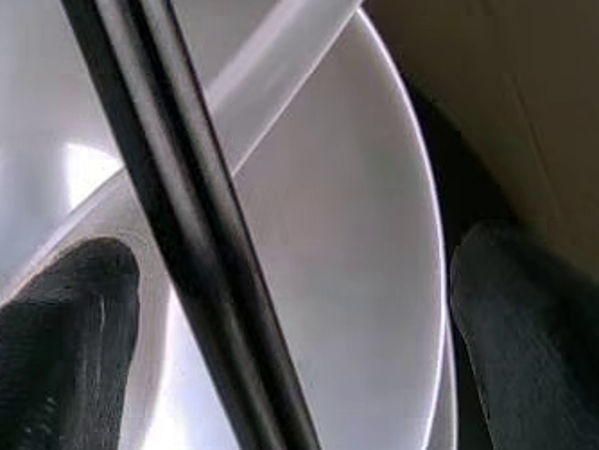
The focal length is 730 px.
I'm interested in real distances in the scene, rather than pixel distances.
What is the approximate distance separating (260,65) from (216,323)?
0.048 meters

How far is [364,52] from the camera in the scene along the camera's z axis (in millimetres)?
168

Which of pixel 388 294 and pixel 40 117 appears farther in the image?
pixel 388 294

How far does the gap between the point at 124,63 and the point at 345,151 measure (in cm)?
9.7

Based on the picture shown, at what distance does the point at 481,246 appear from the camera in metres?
0.104

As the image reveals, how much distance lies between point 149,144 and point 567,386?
5.8 cm

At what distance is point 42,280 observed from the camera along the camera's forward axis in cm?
8.7

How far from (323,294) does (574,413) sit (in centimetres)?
13.1

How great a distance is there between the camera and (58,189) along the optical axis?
0.165 meters

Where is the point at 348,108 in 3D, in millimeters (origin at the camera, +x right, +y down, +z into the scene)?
(12, -28, 177)

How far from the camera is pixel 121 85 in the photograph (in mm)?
95

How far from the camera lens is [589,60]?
306 mm

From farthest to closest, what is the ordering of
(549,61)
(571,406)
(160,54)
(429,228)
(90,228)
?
(549,61)
(429,228)
(90,228)
(160,54)
(571,406)

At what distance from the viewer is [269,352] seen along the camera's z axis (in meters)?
0.107

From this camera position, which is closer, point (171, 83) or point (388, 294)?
point (171, 83)

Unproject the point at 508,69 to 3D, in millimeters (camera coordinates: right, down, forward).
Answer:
(91, -69, 328)

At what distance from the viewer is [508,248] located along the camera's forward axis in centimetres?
9.8

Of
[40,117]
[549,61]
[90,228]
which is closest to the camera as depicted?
[90,228]

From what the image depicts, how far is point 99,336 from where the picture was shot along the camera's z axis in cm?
8.1

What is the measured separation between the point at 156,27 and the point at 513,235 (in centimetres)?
5.6

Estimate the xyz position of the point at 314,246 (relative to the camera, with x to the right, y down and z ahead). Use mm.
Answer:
(4, 6, 199)

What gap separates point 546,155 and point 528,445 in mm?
292
